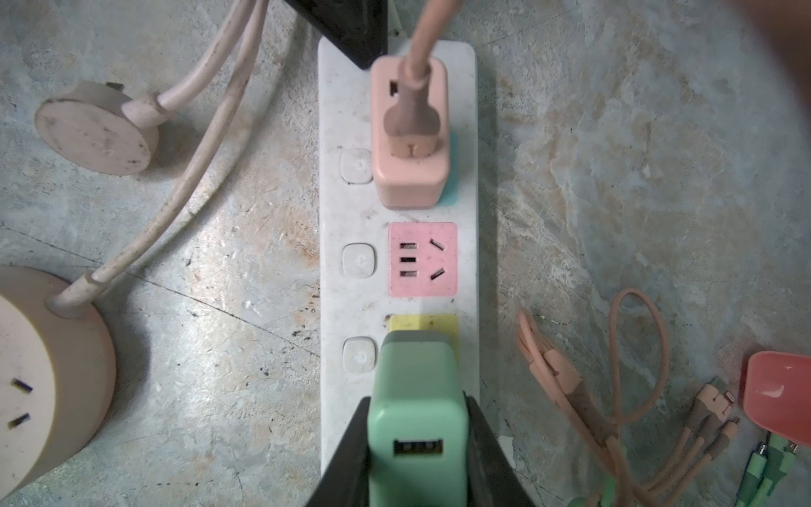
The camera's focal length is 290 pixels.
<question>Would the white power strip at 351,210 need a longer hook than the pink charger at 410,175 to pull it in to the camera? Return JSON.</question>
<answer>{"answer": "yes"}</answer>
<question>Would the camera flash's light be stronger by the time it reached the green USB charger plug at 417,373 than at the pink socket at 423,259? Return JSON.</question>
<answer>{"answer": "yes"}</answer>
